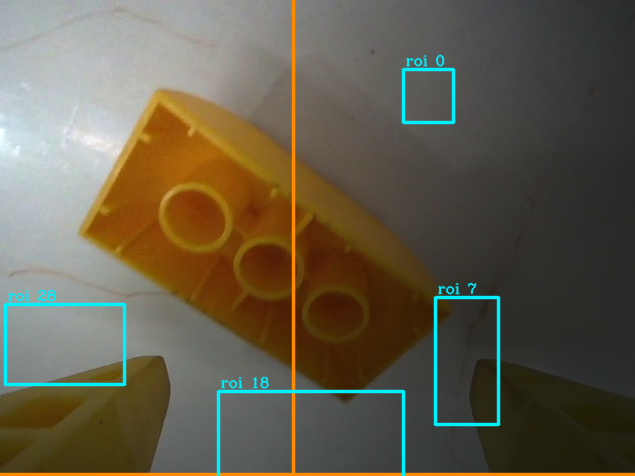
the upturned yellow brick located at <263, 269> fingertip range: 3 cm
